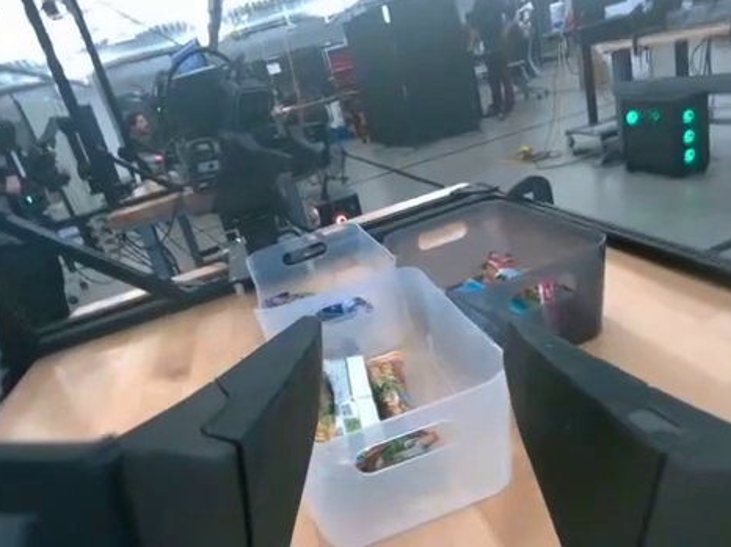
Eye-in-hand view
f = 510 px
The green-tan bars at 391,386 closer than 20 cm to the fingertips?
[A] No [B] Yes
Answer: A
